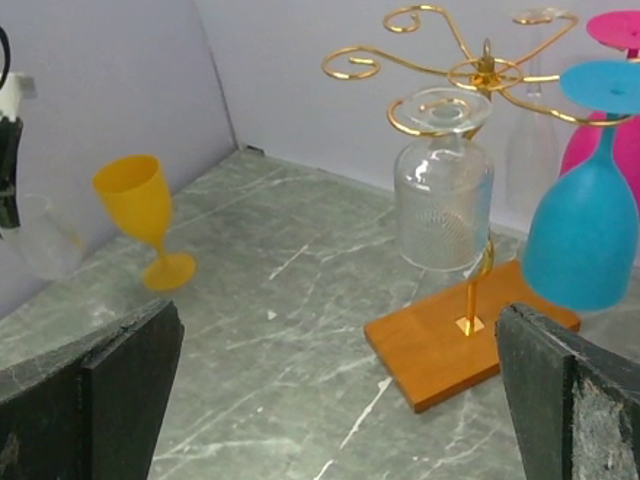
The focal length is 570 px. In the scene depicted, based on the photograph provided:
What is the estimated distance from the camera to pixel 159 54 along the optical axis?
0.89 m

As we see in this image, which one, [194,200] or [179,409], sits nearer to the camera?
[179,409]

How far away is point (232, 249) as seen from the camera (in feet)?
2.73

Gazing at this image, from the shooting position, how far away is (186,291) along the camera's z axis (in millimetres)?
777

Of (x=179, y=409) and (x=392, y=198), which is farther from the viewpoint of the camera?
(x=392, y=198)

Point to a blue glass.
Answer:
(582, 233)

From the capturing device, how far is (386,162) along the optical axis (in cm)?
87.2

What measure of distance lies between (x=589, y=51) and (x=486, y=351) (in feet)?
1.11

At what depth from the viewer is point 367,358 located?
2.109 ft

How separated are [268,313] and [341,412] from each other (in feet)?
0.58

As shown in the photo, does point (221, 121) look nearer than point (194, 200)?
No

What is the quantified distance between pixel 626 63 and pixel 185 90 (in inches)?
28.78

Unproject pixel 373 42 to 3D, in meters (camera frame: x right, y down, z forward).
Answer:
(0.071, -0.261, 0.755)

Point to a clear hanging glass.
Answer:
[444, 197]

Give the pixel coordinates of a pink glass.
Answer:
(633, 117)

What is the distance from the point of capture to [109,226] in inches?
35.99

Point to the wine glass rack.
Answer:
(473, 73)

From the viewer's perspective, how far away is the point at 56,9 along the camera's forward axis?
75.4cm

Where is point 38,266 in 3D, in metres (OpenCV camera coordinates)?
(-0.320, 0.031, 0.672)

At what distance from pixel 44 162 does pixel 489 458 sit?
0.68 metres

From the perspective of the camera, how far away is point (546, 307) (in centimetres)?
63.1
